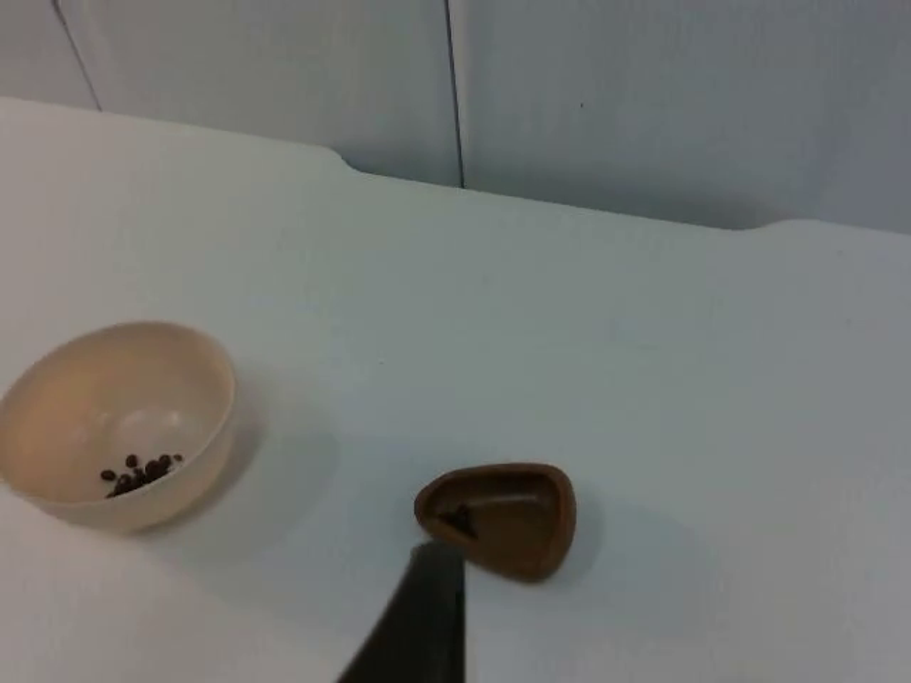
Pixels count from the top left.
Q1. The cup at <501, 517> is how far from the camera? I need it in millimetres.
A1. 521 mm

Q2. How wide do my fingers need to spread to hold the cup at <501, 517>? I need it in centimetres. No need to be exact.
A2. 9 cm

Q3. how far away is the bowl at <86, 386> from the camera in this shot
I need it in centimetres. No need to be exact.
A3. 57 cm

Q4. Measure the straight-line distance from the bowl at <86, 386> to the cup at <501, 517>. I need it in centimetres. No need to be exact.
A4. 29 cm

